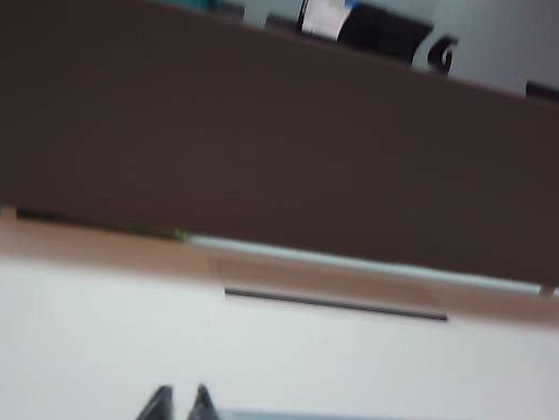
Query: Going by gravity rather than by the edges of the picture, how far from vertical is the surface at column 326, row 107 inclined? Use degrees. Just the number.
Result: 1
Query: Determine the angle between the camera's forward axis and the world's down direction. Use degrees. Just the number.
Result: 69
